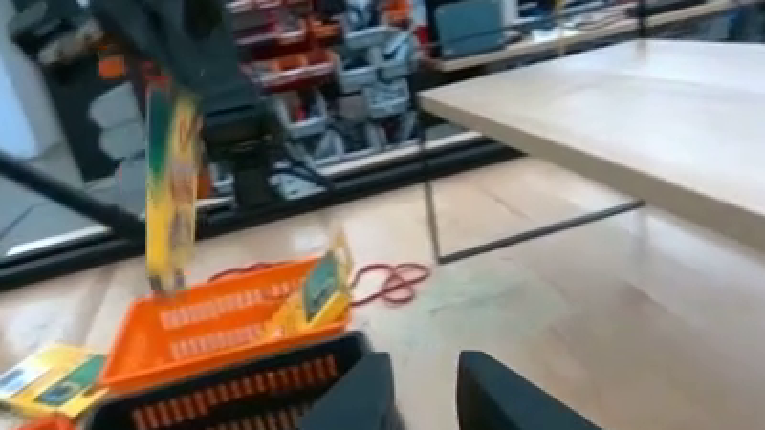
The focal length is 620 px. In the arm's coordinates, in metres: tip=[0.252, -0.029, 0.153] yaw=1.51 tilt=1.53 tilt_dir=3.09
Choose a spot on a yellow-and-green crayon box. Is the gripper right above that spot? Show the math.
Yellow-and-green crayon box: pixel (174, 123)
Going straight down, the gripper lands: below the picture
Gap right in the picture ≈ -0.117 m
Gap up in the picture ≈ 0.277 m
Picture right, in the arm's axes = (cos(yaw), sin(yaw)) = (cos(1.51), sin(1.51)) = (0.061, 0.998)
Picture up, in the arm's axes = (-sin(yaw), cos(yaw)) = (-0.998, 0.061)
Move = gap right × picture right + gap up × picture up = -0.117 × (0.061, 0.998) + 0.277 × (-0.998, 0.061) = (-0.284, -0.100) m
Goal = tip + move = (0.252, -0.029) + (-0.284, -0.100) = (-0.032, -0.129) m
Distance to move = √((-0.284)² + (-0.100)²) = 0.301 m
Lined up (within 0.02 m)? 0.301 ≥ 0.02, so no
